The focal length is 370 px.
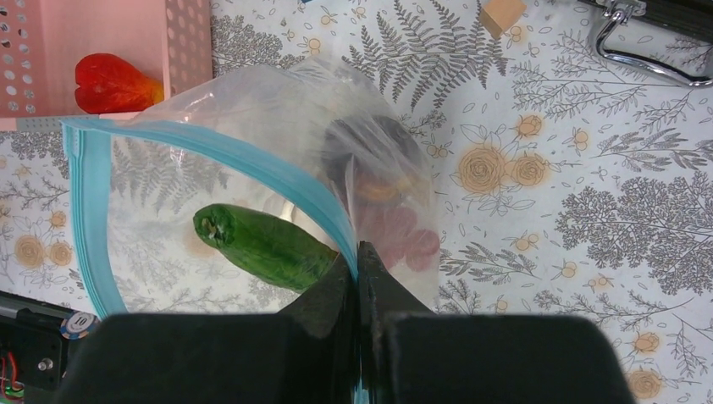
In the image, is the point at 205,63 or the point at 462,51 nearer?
the point at 462,51

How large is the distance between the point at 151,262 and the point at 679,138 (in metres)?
0.518

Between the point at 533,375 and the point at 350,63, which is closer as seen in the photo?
the point at 533,375

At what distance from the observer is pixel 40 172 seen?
0.410 meters

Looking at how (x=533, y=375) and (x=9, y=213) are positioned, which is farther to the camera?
(x=9, y=213)

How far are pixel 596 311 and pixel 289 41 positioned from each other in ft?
1.249

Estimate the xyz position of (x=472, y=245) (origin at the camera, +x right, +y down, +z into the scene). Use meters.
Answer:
(0.108, 0.040, 0.339)

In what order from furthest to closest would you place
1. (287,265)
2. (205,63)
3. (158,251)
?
(158,251), (205,63), (287,265)

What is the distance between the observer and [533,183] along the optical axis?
1.071 feet

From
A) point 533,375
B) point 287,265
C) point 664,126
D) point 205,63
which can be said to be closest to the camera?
point 533,375

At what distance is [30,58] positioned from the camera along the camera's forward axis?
383 mm

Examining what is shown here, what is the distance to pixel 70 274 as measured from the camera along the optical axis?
0.415 m

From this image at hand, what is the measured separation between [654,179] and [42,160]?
615mm

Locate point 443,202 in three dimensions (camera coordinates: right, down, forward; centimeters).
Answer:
(8.1, 0.1, 34.1)

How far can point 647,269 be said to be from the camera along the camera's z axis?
31.6 cm

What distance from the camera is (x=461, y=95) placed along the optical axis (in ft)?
1.084

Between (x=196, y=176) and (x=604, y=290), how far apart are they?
40.7 centimetres

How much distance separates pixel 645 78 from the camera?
30.5cm

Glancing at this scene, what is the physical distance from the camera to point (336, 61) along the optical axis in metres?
0.346

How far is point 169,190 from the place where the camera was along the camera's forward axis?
1.265ft

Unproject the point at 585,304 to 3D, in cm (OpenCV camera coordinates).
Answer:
(20.9, 9.3, 32.7)

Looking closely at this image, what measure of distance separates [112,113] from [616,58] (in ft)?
1.459

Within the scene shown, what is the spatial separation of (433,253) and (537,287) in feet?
0.326
